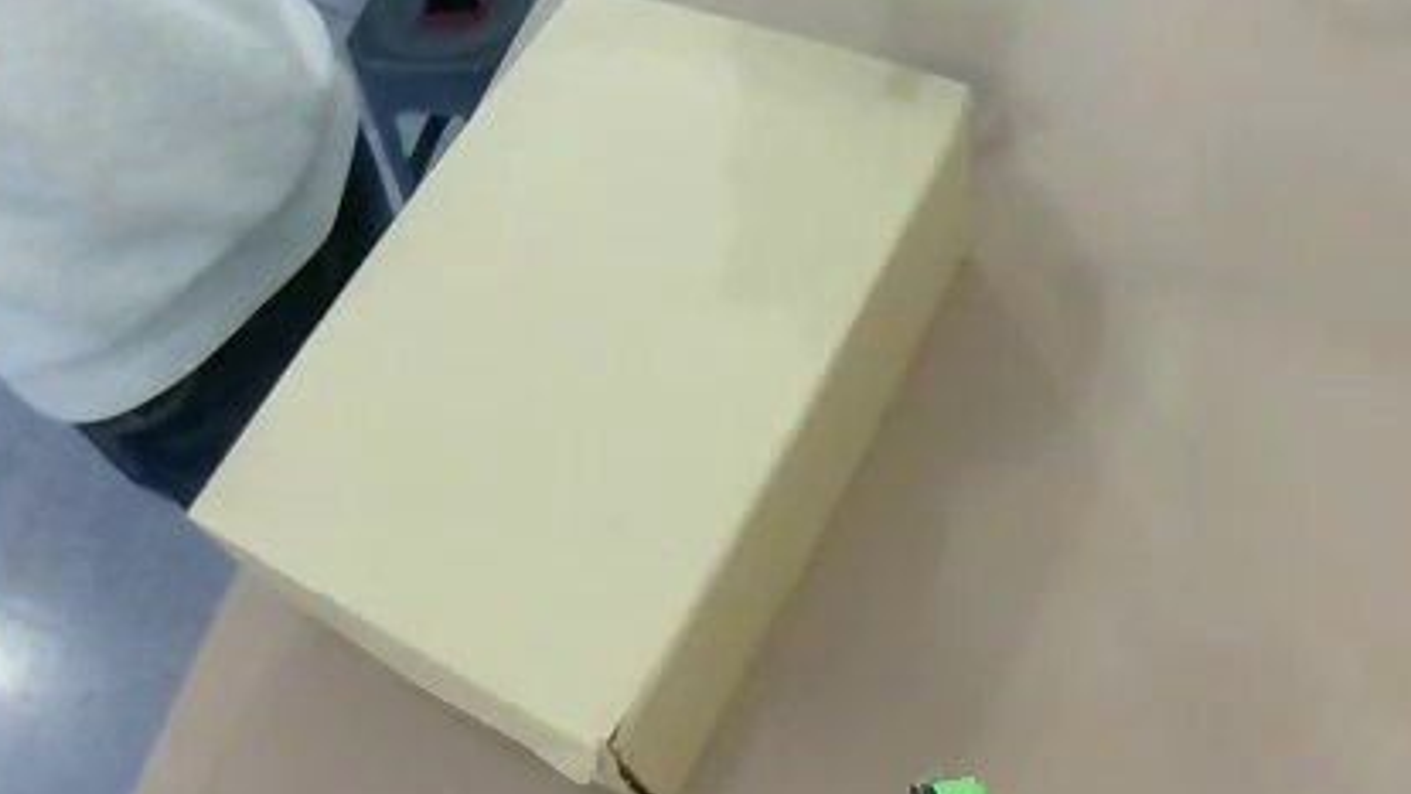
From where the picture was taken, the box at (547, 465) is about 48.7 cm away.
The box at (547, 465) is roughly 23.3 cm across.
